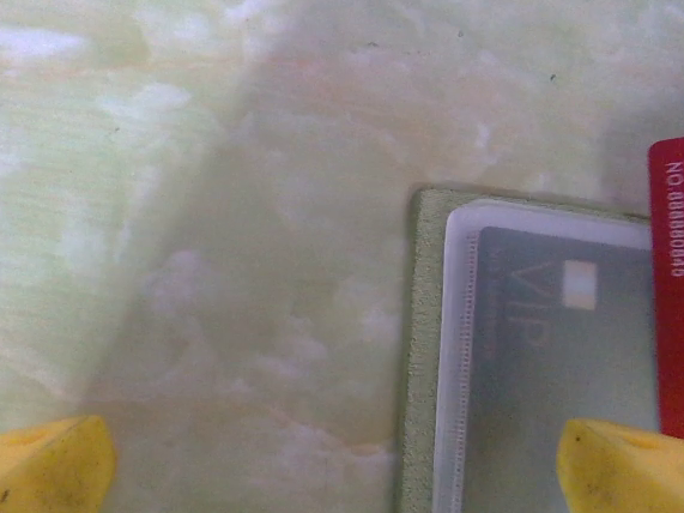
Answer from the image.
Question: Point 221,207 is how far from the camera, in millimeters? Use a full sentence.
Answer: From where the picture was taken, point 221,207 is about 105 mm away.

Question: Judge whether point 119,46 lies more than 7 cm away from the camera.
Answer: Yes

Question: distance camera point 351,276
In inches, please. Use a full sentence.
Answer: In camera coordinates, point 351,276 has a depth of 4.3 in.

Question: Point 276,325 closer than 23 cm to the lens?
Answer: Yes

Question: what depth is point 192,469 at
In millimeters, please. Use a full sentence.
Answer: Looking through the camera, point 192,469 is about 96 mm away.

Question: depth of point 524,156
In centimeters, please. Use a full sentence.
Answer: Point 524,156 lies at roughly 12.5 cm from the camera.

